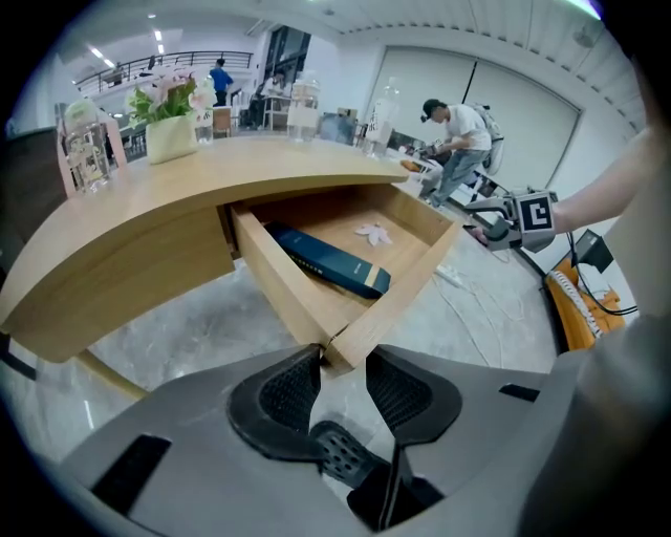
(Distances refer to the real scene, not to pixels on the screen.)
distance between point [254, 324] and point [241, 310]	0.067 meters
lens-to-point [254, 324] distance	0.437 meters
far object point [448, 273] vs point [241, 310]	point [448, 273]
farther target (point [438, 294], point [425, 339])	point [438, 294]
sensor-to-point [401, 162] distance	2.141 meters
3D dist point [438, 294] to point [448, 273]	0.180 meters
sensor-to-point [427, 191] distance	1.889 meters
